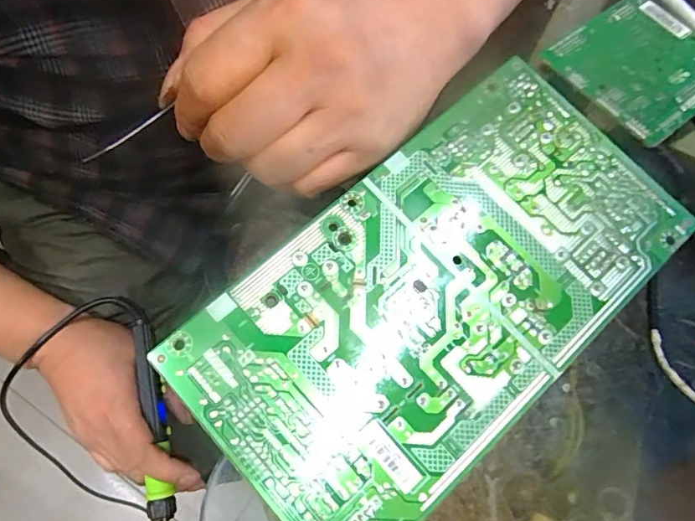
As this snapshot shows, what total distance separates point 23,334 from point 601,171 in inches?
16.19

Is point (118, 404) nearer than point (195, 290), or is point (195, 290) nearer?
point (118, 404)

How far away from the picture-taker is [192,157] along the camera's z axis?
1.309ft

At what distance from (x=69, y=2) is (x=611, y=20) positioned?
0.292 metres

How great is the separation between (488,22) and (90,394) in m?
0.360

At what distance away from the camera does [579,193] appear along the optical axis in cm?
22.9

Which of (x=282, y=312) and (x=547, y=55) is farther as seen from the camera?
(x=547, y=55)

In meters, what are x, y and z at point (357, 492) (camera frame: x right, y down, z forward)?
(0.003, 0.084, 0.176)

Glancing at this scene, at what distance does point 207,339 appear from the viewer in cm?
18.5

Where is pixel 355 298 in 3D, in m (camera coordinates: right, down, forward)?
(0.003, 0.016, 0.200)

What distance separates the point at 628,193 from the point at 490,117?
6.9 centimetres

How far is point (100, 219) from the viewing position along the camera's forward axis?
42.3 cm

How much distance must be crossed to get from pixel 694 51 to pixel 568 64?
0.228 feet

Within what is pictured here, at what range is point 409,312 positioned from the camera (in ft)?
0.661

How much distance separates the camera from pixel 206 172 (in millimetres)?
423

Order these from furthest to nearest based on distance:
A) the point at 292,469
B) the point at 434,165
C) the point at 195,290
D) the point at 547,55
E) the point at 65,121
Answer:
the point at 195,290
the point at 65,121
the point at 547,55
the point at 434,165
the point at 292,469

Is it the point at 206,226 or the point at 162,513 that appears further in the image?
the point at 206,226

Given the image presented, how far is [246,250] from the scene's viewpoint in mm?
357

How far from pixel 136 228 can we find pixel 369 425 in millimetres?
330

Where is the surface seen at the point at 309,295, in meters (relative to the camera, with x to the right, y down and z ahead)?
(-0.016, 0.014, 0.196)

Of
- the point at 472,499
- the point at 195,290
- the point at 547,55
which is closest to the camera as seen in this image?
the point at 472,499

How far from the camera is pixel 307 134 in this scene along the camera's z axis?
0.206 metres

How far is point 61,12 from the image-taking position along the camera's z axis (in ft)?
0.901
